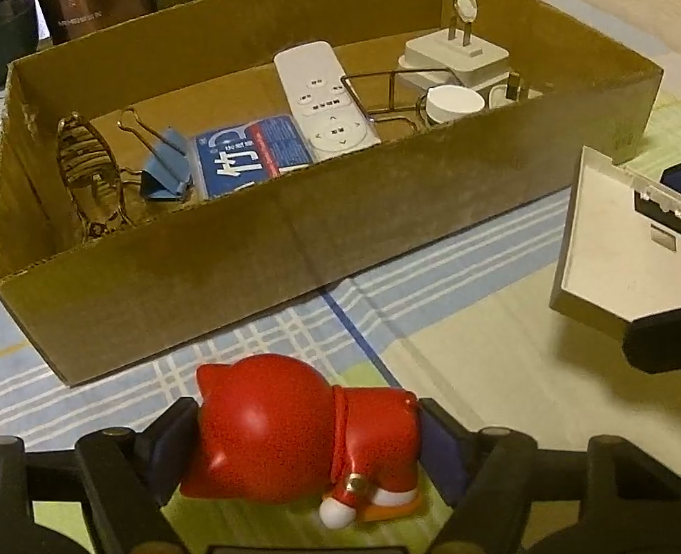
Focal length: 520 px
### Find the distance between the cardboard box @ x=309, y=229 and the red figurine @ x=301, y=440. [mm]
82 millimetres

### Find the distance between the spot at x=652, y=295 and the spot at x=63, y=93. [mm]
341 millimetres

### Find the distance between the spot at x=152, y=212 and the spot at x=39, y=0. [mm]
313 millimetres

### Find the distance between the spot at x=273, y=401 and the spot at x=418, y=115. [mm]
228 millimetres

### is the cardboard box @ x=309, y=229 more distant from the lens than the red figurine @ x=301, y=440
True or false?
True

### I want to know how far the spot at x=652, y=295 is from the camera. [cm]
15.2 centimetres

